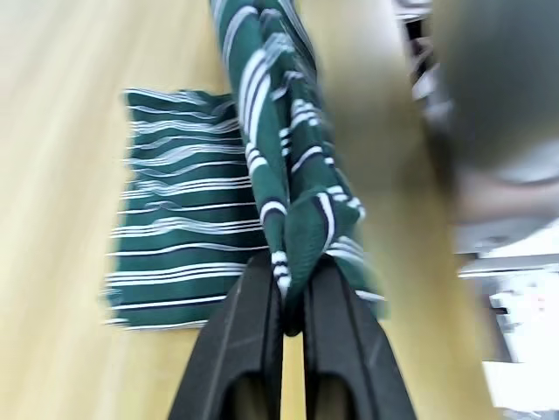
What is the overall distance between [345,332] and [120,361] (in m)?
0.197

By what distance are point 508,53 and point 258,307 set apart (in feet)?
0.490

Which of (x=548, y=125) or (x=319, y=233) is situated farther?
(x=548, y=125)

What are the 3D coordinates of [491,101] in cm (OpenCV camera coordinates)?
(10.4, -6.3, 13.2)

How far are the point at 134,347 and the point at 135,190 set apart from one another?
5.36 inches

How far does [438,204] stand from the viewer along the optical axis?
188mm

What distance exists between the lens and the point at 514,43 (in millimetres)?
109

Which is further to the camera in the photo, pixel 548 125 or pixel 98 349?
pixel 98 349

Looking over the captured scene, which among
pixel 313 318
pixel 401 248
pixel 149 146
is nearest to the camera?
pixel 313 318

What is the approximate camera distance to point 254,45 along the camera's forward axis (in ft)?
0.372

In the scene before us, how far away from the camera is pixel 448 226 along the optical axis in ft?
0.594

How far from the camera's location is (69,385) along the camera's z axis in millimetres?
189

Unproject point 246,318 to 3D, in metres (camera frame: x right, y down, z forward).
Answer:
(-0.008, 0.021, 0.061)

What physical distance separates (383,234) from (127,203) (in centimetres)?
22.1

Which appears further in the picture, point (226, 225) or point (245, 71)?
point (226, 225)

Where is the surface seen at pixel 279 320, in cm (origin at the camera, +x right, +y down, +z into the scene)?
(-0.1, 2.3, 6.4)

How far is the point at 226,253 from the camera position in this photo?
0.179 metres

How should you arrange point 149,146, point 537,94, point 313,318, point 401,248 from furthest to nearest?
point 149,146
point 401,248
point 537,94
point 313,318

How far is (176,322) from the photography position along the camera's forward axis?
0.184 m

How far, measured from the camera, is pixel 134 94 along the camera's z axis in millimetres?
299

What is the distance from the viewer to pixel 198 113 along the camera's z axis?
26.9cm

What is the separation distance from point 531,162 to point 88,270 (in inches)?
12.09

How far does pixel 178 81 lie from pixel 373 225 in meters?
0.277
